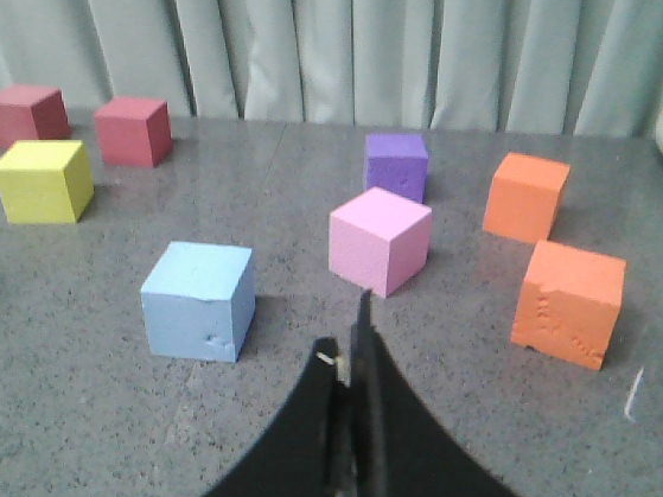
Q1. How much distance separates the camera from the surface at column 84, row 450 (cm)?
A1. Roughly 35.7 cm.

Q2. What's the depth to the surface at column 642, row 291 (cm)?
A2. Roughly 49.1 cm.

Q3. Tell me if the surface at column 262, row 464 is nearer to the camera than 14 cm.
A3. Yes.

Q4. What's the camera-distance offset of the surface at column 350, row 18 beyond the surface at column 112, row 214 (cm)?
A4. Roughly 13.4 cm.

Q5. What's farther from the viewpoint: the surface at column 508, row 96 or the surface at column 520, row 389?
A5. The surface at column 508, row 96.

